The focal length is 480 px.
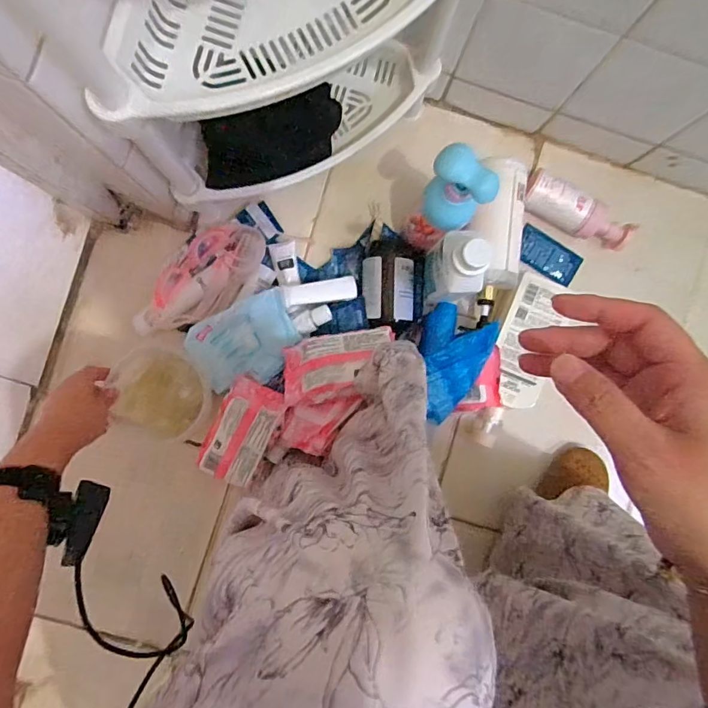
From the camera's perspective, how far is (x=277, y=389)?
2.246ft

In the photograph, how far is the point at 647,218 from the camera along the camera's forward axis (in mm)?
804

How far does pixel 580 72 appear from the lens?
60.4 cm

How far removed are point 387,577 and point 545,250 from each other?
2.159 feet

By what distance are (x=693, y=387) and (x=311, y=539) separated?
19.9cm

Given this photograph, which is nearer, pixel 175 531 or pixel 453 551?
pixel 453 551

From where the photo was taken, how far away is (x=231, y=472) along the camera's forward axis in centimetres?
66.9

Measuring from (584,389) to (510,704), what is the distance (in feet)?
1.206

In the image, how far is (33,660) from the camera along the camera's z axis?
0.705m

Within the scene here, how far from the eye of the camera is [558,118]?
694 millimetres

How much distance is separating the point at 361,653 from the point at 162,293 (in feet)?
1.913

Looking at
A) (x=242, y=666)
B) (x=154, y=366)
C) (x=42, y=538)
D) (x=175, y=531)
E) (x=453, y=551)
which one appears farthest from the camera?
(x=175, y=531)

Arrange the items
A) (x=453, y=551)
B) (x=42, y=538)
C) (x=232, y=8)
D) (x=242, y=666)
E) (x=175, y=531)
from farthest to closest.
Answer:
1. (x=175, y=531)
2. (x=232, y=8)
3. (x=42, y=538)
4. (x=453, y=551)
5. (x=242, y=666)

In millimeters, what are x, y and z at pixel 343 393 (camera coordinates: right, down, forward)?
(-14, 51, 625)

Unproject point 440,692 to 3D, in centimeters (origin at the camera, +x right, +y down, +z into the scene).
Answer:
(3.7, 14.4, 20.3)

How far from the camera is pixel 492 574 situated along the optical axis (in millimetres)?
608

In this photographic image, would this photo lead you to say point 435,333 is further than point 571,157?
No

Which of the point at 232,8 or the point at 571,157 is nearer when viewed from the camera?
the point at 232,8

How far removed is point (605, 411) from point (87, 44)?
0.447 metres

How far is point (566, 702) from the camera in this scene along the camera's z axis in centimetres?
38.9

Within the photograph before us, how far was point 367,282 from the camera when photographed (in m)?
0.690

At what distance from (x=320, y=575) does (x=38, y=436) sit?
1.155 ft

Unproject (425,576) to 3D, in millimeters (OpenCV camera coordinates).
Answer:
(34, 106, 229)
